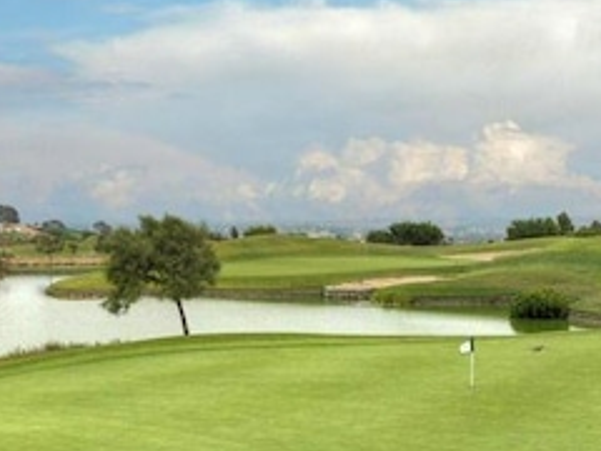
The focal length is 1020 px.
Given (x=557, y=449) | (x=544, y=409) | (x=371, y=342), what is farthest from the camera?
(x=371, y=342)

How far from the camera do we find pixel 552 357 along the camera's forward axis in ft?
71.8

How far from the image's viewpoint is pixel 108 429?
614 inches

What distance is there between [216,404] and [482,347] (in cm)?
861

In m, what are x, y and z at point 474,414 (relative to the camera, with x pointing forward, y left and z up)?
(16.17, -2.78, -3.02)

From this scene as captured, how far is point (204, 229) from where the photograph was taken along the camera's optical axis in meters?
52.9

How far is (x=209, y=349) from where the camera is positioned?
26.9m

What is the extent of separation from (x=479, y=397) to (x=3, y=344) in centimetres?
4481

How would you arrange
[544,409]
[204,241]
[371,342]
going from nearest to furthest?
1. [544,409]
2. [371,342]
3. [204,241]

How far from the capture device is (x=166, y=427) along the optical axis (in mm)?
15723

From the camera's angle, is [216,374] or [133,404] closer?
[133,404]

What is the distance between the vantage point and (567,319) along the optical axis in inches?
2767

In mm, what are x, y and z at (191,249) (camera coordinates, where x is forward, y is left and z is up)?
(52395, 5576, -1246)

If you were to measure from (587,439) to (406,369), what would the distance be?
22.6 ft

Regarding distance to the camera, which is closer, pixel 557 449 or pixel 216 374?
pixel 557 449

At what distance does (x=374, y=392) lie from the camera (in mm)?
18360

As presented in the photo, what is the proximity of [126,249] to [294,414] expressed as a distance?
36.5m

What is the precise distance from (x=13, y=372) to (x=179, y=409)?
31.4ft

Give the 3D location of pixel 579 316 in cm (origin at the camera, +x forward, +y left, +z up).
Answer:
(6871, -1896, -623)

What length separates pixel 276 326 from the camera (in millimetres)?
64869

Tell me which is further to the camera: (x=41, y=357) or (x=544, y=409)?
(x=41, y=357)

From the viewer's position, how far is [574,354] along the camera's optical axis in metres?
22.1

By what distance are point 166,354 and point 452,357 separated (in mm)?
7628
